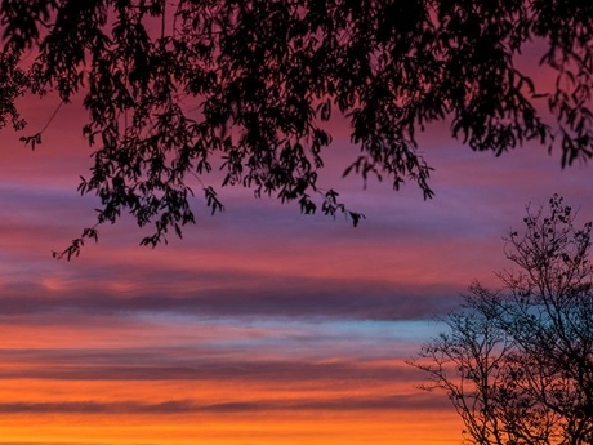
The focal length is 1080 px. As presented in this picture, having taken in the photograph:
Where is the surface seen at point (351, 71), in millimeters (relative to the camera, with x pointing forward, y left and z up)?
(11115, -564, 1553)

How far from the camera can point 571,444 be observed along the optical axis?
846 inches

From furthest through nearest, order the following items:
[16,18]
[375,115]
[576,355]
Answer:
[576,355]
[375,115]
[16,18]

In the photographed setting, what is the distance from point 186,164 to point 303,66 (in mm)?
1841

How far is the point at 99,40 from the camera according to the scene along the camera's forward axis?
10.9 meters

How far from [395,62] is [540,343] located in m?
12.4

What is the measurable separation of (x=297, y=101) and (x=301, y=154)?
0.63 meters

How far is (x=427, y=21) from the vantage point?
1028 cm

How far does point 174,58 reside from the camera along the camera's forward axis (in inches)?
469

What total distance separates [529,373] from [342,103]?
478 inches

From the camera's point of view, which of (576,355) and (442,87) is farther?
(576,355)

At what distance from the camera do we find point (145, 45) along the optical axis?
11317mm

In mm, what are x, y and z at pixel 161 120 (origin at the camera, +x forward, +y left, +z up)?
(12009, 1503, 1136)

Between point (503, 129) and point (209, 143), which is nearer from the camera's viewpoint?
point (503, 129)

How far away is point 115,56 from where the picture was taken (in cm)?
1132

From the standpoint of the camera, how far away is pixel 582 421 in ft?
70.1

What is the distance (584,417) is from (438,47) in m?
13.0

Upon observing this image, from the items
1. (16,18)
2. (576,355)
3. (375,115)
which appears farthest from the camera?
(576,355)

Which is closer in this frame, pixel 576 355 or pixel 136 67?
pixel 136 67

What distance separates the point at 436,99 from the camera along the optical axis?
10639 mm

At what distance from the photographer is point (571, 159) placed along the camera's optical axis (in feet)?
31.6

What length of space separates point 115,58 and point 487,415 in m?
13.5

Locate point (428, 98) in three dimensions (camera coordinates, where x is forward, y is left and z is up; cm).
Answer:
(1068, -131, 122)
